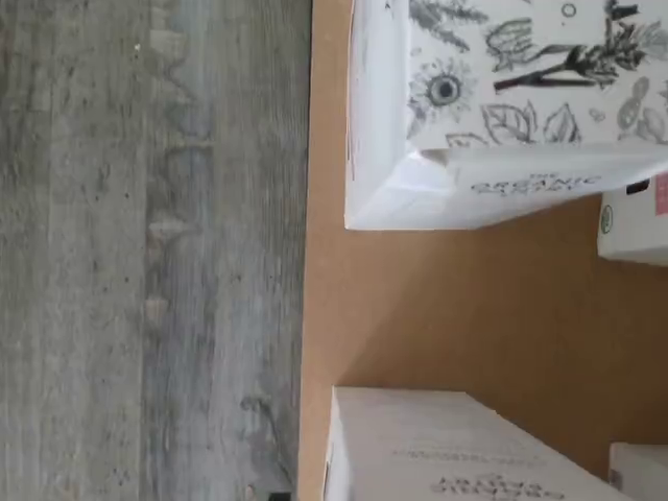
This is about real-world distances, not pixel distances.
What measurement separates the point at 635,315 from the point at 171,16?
1.005 ft

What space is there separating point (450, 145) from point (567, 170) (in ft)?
0.096

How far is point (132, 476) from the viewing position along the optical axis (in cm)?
36.4

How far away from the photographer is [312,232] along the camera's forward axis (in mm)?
309

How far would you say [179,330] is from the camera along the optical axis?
0.370 meters

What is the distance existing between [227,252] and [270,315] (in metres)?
0.046

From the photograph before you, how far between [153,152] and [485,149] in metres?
0.286

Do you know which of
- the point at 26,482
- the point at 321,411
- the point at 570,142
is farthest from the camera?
the point at 26,482

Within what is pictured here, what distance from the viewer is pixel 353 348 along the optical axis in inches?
12.10

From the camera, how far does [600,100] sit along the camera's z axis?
0.124 m

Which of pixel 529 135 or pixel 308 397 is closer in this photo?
pixel 529 135

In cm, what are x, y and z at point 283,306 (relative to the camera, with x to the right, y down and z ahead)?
(-3.6, 2.7, 37.6)

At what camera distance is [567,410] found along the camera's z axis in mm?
309

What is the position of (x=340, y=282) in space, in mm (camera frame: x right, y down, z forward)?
(-1, 10, 309)

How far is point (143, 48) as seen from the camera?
0.374 metres

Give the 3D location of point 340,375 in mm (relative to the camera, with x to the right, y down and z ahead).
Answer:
(-1, 55, 307)

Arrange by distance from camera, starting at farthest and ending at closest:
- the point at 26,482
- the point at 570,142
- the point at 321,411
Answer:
the point at 26,482, the point at 321,411, the point at 570,142

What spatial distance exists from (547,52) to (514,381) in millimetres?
214

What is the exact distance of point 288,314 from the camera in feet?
1.234

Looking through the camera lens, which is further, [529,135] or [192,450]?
[192,450]

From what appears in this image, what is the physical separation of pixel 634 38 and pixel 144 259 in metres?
0.302

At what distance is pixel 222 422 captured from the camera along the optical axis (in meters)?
0.370

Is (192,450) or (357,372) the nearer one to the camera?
(357,372)
